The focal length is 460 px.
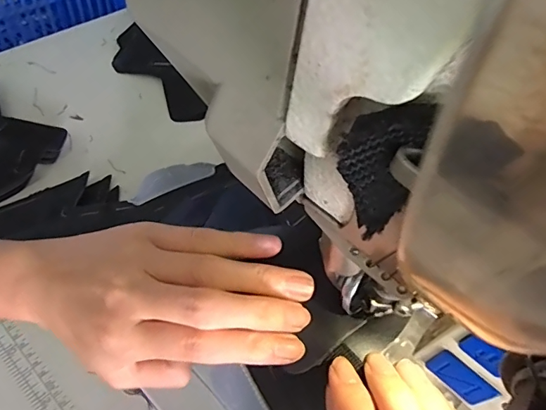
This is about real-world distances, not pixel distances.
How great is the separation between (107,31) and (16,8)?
22.1cm

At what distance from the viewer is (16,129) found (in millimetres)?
477

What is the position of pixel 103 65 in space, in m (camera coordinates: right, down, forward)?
(-0.233, -0.192, 0.601)

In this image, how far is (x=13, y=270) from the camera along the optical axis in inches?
9.38

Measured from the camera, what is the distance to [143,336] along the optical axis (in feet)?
0.64

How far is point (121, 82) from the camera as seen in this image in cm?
58.7

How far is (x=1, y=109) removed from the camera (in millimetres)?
499

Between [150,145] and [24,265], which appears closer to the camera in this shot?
[24,265]

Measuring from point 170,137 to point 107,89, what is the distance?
12.5 centimetres

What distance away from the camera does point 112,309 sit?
19.9 cm

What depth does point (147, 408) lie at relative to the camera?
0.35m

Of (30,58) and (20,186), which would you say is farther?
(30,58)

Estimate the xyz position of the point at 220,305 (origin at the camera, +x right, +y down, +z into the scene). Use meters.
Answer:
(-0.022, 0.040, 0.183)

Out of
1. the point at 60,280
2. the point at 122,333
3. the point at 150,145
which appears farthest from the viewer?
the point at 150,145

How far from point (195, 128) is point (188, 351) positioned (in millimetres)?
401

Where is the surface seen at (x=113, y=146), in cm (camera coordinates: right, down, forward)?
(-18.6, -6.8, 51.1)

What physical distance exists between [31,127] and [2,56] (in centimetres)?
18.6

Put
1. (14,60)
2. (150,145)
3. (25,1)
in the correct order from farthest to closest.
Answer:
(25,1) → (14,60) → (150,145)

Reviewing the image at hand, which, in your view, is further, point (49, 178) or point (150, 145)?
point (150, 145)

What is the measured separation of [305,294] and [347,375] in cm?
3.8

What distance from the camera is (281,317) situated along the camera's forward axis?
19.6cm

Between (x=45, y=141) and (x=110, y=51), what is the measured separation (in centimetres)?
22.0

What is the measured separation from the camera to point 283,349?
19.9 centimetres
